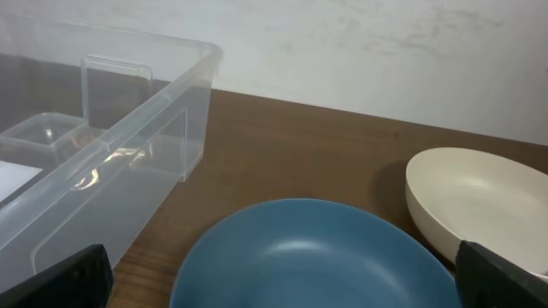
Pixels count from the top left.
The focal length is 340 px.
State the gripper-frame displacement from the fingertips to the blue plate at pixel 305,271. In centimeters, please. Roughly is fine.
3 right, 16 down and 16 forward
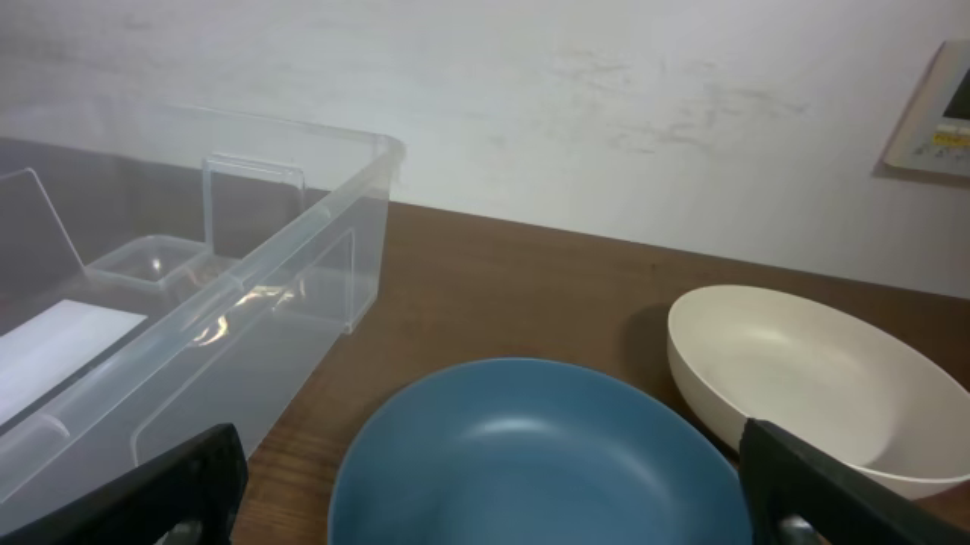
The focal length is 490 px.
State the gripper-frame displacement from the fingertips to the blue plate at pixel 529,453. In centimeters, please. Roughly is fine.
3 right, 16 down and 16 forward
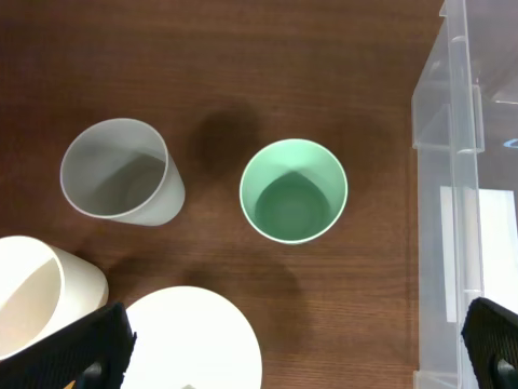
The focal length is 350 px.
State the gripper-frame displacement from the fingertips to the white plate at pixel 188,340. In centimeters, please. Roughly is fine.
9 left, 17 down and 14 forward
